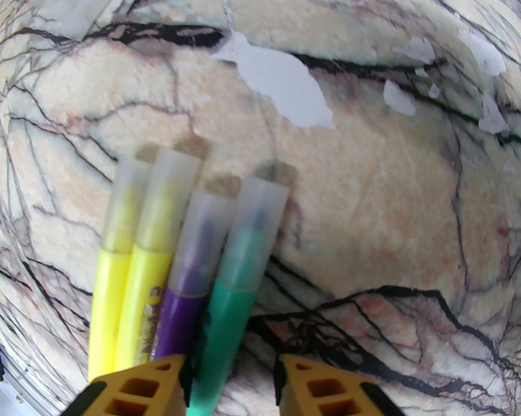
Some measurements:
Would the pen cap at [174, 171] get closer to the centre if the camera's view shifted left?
yes
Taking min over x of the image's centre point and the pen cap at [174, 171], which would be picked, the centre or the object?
the object
